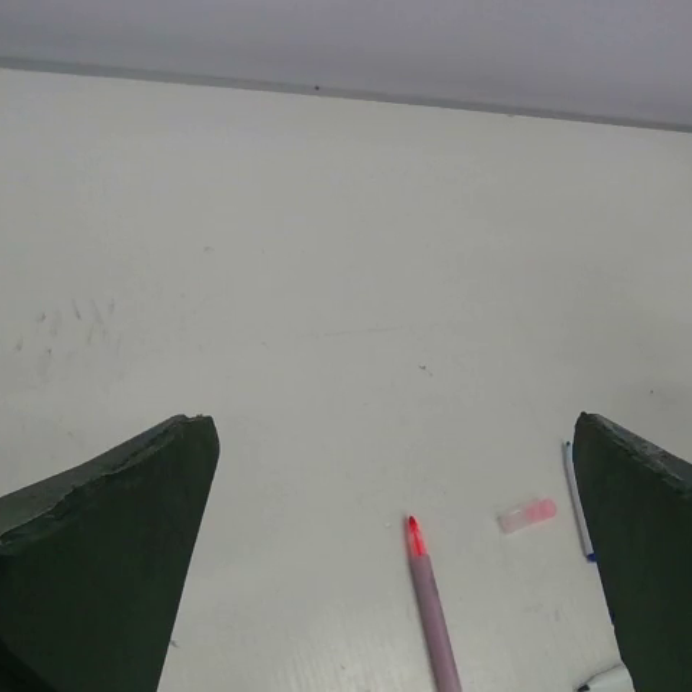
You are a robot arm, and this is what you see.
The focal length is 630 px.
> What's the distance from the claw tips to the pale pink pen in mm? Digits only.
251
